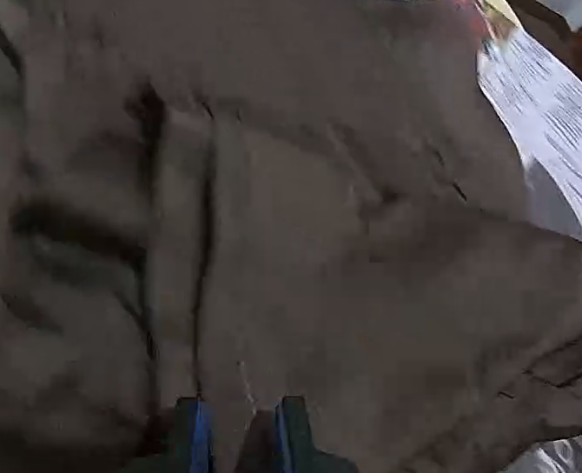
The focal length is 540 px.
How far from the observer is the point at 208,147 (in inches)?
6.67

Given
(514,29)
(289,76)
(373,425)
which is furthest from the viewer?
(514,29)

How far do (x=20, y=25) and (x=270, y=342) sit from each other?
143 millimetres

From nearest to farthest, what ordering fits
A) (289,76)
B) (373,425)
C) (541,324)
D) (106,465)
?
(106,465) < (373,425) < (541,324) < (289,76)

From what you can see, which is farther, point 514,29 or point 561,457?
point 514,29

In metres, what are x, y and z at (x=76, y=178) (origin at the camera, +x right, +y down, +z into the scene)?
(-0.063, -0.018, 0.150)

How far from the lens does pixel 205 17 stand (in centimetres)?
20.2

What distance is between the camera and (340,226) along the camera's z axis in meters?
0.179

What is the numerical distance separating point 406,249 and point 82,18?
0.145 metres

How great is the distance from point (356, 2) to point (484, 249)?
0.461 feet

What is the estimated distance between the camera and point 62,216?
14.4cm

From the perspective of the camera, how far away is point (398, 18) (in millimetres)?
256

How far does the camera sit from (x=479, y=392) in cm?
15.6

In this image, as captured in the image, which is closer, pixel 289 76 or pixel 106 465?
pixel 106 465

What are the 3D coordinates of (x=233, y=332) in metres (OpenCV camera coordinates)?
(-0.016, 0.026, 0.143)

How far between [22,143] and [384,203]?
130 millimetres

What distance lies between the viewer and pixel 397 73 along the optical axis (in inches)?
9.26

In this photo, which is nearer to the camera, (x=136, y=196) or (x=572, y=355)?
(x=136, y=196)

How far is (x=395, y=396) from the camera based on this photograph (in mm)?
147

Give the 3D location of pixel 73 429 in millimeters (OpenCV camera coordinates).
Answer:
(-54, 48, 120)

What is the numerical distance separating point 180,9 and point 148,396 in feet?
0.489

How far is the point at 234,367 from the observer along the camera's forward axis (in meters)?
0.138

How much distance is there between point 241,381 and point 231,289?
0.027 metres
